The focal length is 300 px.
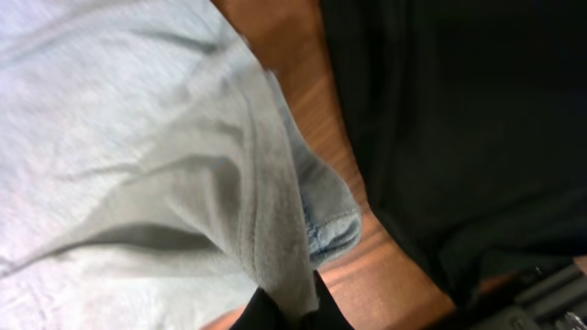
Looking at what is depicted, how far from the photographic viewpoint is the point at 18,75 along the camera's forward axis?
25.9 centimetres

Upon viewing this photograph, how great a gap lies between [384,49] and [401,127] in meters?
0.058

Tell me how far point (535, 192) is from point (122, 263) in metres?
0.371

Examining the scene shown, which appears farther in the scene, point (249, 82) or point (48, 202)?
point (48, 202)

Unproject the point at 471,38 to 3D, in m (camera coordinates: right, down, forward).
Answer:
(0.126, -0.087, 0.205)

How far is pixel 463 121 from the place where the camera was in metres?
0.220

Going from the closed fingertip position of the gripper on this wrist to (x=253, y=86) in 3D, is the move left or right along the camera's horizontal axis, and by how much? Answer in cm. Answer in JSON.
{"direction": "left", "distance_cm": 2.8}

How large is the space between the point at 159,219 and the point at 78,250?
0.332ft

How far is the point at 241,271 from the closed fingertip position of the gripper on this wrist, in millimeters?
196

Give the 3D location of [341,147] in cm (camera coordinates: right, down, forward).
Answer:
(4.1, -1.4, 23.9)

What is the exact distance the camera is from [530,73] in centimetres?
20.6

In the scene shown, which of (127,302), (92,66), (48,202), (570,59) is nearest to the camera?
(570,59)

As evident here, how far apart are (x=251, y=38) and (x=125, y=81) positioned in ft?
0.374

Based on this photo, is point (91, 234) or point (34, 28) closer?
point (34, 28)

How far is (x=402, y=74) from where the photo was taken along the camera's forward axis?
213mm

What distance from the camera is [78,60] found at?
0.249m

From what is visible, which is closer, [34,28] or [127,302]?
[34,28]

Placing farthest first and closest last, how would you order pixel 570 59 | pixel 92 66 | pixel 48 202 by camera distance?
pixel 48 202 → pixel 92 66 → pixel 570 59

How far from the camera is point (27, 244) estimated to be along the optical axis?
0.308 meters

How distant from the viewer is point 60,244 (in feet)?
0.990

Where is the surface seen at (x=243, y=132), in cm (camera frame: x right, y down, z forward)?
(-3.7, -2.5, 23.5)

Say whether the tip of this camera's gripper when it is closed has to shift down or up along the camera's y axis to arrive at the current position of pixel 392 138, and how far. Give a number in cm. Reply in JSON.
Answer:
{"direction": "up", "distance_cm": 5.4}

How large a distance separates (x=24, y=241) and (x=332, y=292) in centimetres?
32.1

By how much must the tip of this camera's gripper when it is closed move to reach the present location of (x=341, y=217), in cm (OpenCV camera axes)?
(3.6, 0.3, 11.2)

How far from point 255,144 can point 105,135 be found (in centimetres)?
14.3

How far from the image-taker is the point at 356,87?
220 mm

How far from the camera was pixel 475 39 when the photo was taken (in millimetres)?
205
